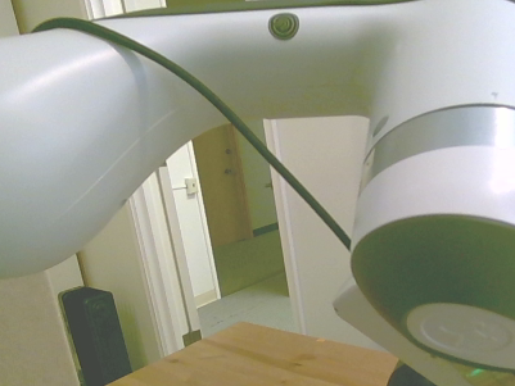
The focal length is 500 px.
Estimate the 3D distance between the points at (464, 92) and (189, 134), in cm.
15.2
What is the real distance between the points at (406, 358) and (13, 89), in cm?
28.3
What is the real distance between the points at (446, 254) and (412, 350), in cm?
19.8
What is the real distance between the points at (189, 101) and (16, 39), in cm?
7.8
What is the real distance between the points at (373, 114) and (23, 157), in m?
0.148
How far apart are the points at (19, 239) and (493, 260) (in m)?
0.193
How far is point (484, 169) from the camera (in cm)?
16.6
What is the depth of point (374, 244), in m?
0.182
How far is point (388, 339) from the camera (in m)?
0.357
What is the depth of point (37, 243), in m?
0.224
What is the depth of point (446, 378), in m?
0.355
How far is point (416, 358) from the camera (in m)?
0.356
